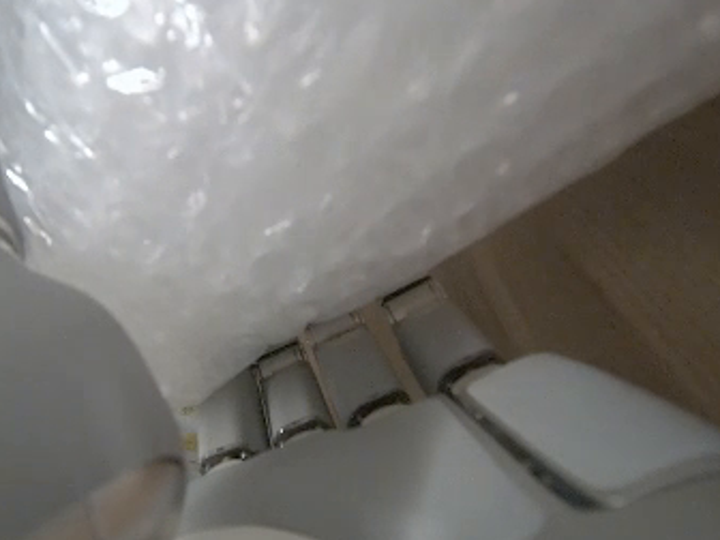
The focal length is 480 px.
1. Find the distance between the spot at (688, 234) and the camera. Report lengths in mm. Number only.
207
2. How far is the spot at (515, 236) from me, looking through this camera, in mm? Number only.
292
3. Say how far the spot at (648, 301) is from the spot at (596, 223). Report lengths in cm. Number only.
4.3
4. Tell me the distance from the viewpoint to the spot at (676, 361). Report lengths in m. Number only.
0.198
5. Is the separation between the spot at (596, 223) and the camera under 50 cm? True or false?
True
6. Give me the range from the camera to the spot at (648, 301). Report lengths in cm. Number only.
21.3
